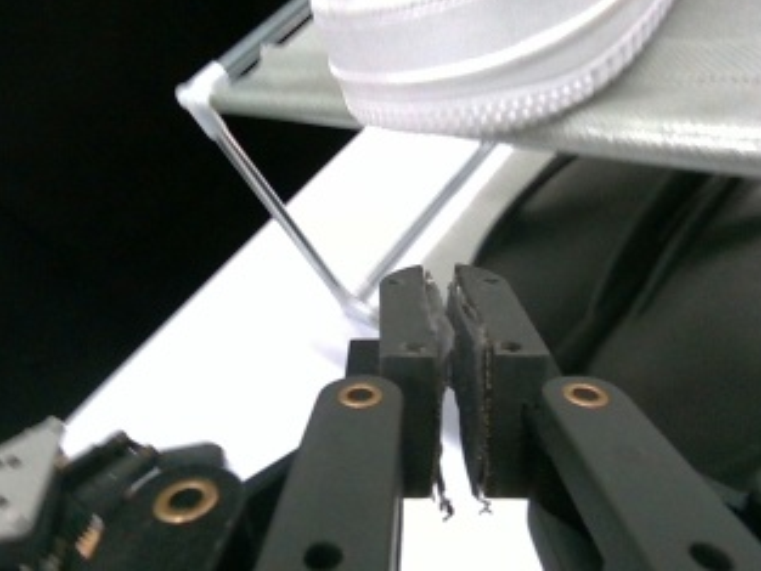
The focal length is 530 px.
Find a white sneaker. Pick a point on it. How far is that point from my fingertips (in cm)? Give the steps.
Where the fingertips would meet: at (434, 309), depth ≈ 11.2 cm
White sneaker: at (463, 61), depth ≈ 11.5 cm
Ahead = object depth − fingertip depth = 11.5 − 11.2 = 0.3 cm
Right of the fingertips ≈ 0.7 cm
Down from the fingertips ≈ -5.4 cm
Total distance = √(ahead² + right² + down²) = √(0.3² + 0.7² + (-5.4)²) = 5.5 cm
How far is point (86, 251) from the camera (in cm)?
106.3
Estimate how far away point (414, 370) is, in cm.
8.1
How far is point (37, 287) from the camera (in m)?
1.02
